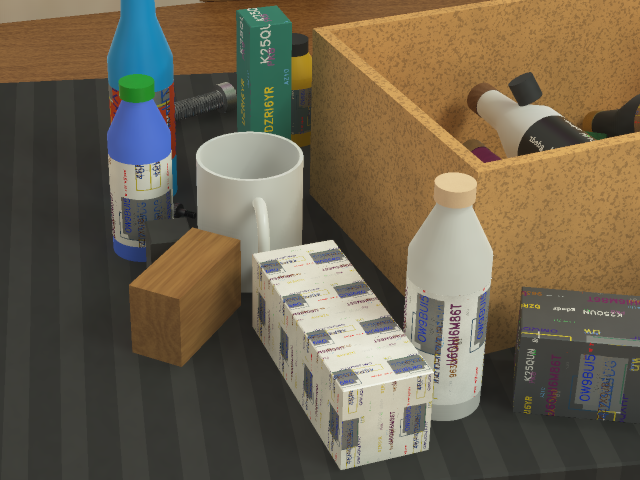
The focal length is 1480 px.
How far is the mug at (251, 201) from where the picture was taken?

The mug at (251, 201) sits about 4.0 ft away.

how far between the mug at (251, 201) and the box at (341, 354)

The distance is about 0.7 ft.

I need to know which of the box at (341, 354) and the bottle at (138, 166) is farther from the camera.

The bottle, I'd say.

Judging from the image, how far is the bolt at (208, 102) from the bottle at (138, 166)?

Around 1.0 ft.

depth from camera for the bolt at (208, 102)

The camera is 5.1 ft from the bolt at (208, 102).

Which is at a greater distance from the camera, pixel (329, 321) or pixel (18, 179)?

Pixel (18, 179) lies farther out.

What's the range from the camera to pixel (357, 452)?

I'd estimate 3.5 ft.

